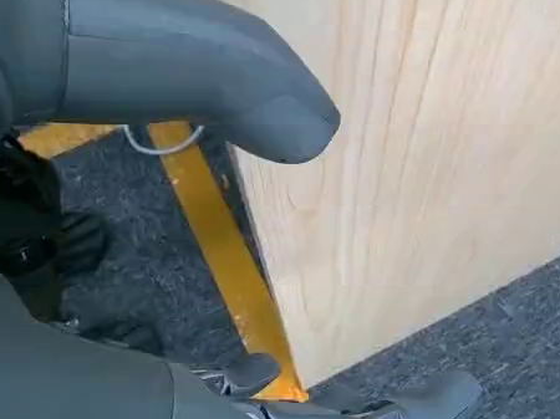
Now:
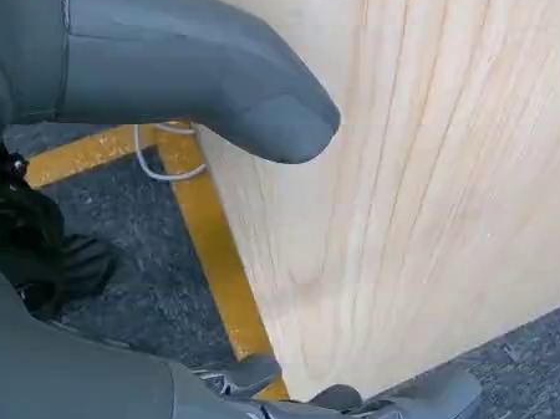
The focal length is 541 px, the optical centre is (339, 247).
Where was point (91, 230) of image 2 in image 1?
[83, 207]
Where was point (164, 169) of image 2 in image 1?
[153, 143]
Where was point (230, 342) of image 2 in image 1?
[228, 310]
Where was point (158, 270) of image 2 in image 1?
[152, 243]
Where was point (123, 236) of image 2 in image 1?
[116, 212]
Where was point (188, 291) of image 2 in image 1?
[183, 263]
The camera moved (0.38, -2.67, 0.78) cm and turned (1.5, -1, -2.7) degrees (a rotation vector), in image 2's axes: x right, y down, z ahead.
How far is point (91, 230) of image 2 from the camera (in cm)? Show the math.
Same point in image 1: (83, 207)
Lens distortion: small
Corrected for the turn = (83, 207) rotated by (-1.5, 1, 2.7) degrees = (97, 210)
Disparity in y = 210 - 230 = -20 px
Pixels from centre = 210 - 247 = -37 px
Depth = (focal length * move down - pixels from centre * move ahead) / disparity = (541 * (-2.67) - (-37) * 0.78) / (-20) = (-1444.47 - (-28.86)) / (-20) = -1415.61 / (-20) = 70.8 cm
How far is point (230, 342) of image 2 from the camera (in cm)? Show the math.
Same point in image 1: (228, 310)
Lens distortion: small
Corrected for the turn = (228, 310) rotated by (-1.5, 1, 2.7) degrees = (234, 319)
Disparity in y = 319 - 342 = -23 px
Pixels from centre = 319 - 247 = 72 px
Depth = (focal length * move down - pixels from centre * move ahead) / disparity = (541 * (-2.67) - 72 * 0.78) / (-23) = (-1444.47 - 56.16) / (-23) = -1500.63 / (-23) = 65.2 cm
